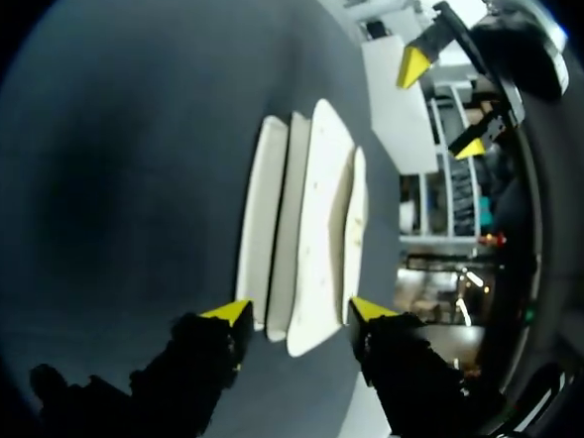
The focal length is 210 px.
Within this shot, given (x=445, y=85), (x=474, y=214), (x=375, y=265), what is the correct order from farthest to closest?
1. (x=445, y=85)
2. (x=474, y=214)
3. (x=375, y=265)

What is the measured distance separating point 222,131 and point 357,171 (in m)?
0.135

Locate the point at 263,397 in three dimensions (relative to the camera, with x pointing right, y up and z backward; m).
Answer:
(-0.034, -0.198, -0.170)

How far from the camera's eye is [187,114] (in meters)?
0.125

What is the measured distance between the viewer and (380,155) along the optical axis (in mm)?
480

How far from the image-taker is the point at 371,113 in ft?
1.469

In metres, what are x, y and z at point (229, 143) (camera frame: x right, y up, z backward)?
(-0.050, 0.060, -0.155)

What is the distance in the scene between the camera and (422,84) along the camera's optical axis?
1969mm

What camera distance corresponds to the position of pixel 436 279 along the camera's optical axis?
10.119 ft

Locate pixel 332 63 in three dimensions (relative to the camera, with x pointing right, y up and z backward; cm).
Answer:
(7.2, 28.6, -30.5)

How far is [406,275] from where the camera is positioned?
3502 millimetres

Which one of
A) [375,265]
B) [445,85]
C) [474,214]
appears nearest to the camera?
[375,265]

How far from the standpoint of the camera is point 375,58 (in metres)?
0.450

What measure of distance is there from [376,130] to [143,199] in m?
0.498

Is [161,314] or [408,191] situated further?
[408,191]

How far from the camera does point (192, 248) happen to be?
0.434 ft

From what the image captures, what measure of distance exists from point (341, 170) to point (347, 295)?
0.117 meters

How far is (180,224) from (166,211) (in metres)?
0.014

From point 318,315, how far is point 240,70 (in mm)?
225

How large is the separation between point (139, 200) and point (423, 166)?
2.330 feet

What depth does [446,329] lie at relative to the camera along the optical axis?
8.788ft

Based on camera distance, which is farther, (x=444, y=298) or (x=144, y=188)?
(x=444, y=298)
